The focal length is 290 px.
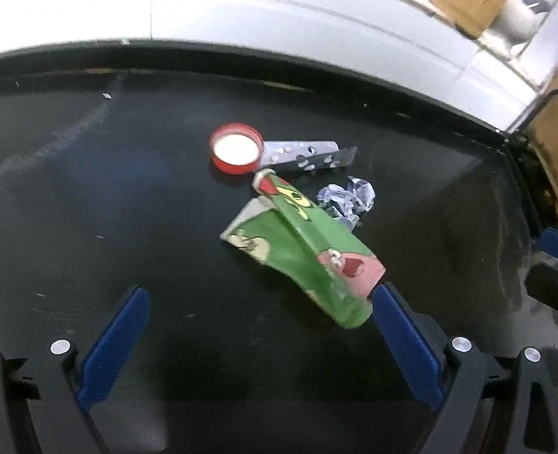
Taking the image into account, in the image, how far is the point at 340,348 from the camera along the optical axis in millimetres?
229

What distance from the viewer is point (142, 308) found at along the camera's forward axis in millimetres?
105

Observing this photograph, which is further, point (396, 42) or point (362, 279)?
point (396, 42)

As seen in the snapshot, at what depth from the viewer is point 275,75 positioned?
0.336 metres

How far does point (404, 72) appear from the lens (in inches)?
13.74

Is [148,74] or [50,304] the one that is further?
[148,74]

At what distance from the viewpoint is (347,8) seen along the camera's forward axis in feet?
0.860

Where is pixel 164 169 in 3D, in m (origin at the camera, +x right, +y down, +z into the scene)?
(-0.107, -0.053, 0.253)

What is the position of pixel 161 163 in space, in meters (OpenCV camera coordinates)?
(-0.111, -0.059, 0.255)

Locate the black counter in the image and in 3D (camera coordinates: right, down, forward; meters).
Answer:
(68, 230), at (-0.181, 0.006, 0.202)

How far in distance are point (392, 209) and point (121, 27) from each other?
0.393 meters

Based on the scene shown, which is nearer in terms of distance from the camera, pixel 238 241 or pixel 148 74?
pixel 238 241

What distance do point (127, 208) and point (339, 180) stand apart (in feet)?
0.705

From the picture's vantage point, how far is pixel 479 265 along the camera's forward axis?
1.050 feet

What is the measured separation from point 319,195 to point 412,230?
0.128 metres

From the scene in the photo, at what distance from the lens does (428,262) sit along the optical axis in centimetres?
29.5

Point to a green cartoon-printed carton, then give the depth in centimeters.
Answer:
[304, 254], 21.2 centimeters

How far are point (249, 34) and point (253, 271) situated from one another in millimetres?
275

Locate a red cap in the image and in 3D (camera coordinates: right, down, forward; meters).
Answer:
(236, 148), at (-0.040, -0.075, 0.267)

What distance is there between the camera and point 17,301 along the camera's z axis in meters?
0.161

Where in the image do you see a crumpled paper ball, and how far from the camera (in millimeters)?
[345,199], 257 millimeters

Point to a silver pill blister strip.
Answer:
(304, 152)
